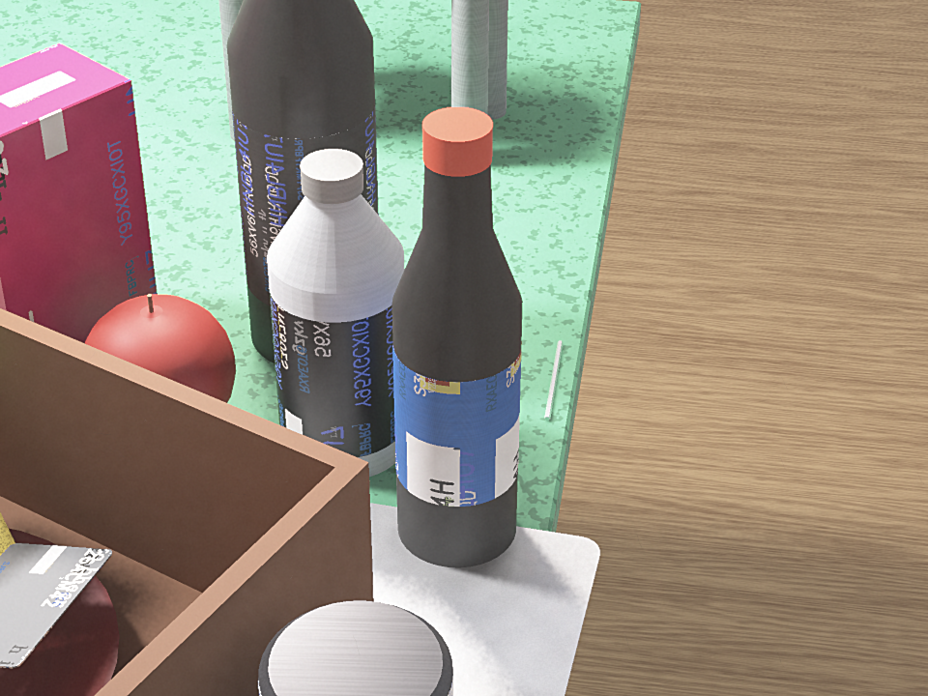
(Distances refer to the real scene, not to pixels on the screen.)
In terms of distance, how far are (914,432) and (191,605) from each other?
5.877ft

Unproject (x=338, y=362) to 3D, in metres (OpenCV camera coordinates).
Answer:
(-0.062, 0.007, 0.881)

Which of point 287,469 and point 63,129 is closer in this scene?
point 287,469

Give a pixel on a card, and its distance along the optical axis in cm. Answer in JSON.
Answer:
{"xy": [40, 593], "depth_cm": 78.0}

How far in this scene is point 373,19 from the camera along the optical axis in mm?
1361

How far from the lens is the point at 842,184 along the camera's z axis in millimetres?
2837

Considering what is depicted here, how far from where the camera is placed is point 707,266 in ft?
8.683

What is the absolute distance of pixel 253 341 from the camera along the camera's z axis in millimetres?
1020

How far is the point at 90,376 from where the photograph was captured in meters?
0.812

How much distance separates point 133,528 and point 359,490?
0.519ft

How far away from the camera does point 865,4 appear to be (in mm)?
3364

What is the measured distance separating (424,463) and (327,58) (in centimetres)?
21.4

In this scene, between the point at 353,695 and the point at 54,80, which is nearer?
the point at 353,695

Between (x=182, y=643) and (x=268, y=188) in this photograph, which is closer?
(x=182, y=643)

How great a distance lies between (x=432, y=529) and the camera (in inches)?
33.91

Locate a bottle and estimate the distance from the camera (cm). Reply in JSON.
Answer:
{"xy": [457, 359], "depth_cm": 79.7}

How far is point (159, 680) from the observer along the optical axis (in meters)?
0.662

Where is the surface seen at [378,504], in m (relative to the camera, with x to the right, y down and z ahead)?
(-0.044, 0.080, 0.913)

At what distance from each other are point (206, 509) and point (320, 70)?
23.2 centimetres
